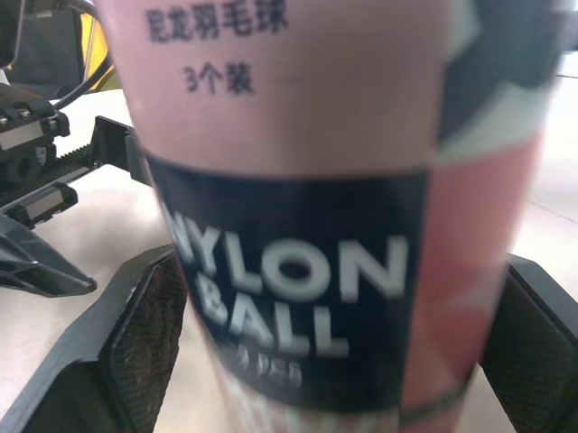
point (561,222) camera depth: 17 centimetres
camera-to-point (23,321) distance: 13 centimetres
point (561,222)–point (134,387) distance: 20 centimetres
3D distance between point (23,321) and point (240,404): 10 centimetres
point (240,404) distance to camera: 7 centimetres
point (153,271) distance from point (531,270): 7 centimetres
